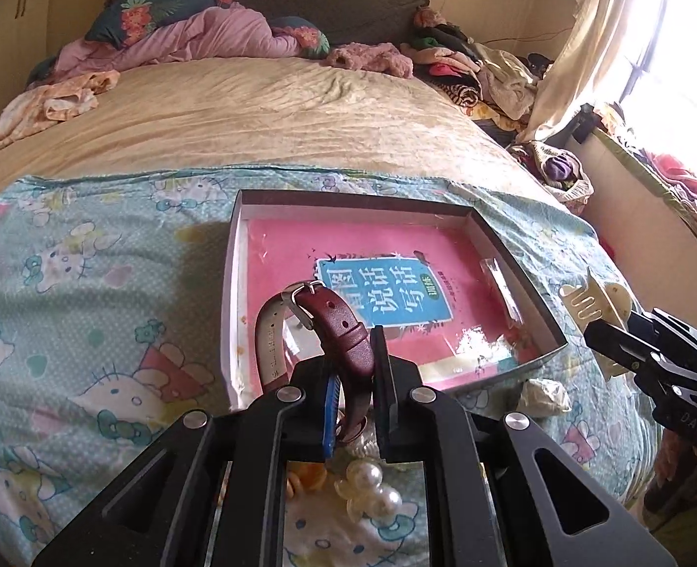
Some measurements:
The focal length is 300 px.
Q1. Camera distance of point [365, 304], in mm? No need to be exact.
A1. 268

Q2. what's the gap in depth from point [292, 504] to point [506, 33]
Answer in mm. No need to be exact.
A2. 1350

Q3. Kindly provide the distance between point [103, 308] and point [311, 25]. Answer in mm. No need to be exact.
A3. 1483

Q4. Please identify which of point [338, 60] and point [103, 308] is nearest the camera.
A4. point [103, 308]

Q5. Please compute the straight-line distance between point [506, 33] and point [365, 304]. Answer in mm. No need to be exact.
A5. 2602

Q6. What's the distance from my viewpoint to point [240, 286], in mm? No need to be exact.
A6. 254

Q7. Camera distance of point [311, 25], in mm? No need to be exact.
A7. 1035

